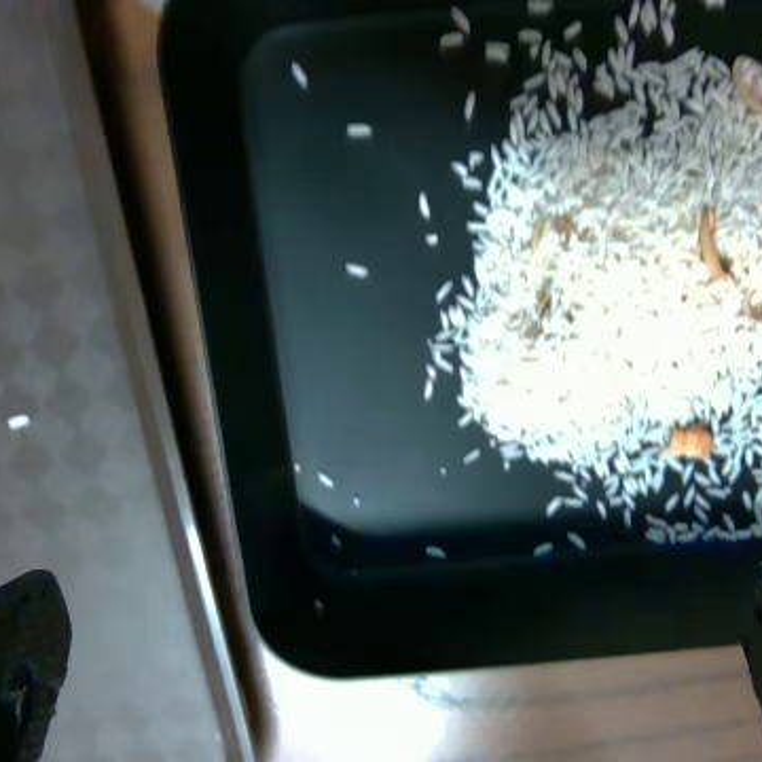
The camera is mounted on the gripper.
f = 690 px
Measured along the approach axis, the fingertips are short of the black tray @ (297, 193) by 13.0 cm.
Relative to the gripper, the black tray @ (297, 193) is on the left.
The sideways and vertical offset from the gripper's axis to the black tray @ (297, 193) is 2.8 cm to the left and 3.7 cm up.
